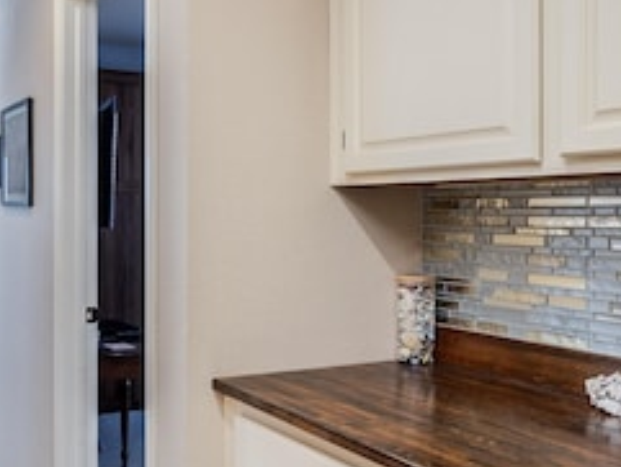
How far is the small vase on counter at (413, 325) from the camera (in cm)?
192.5
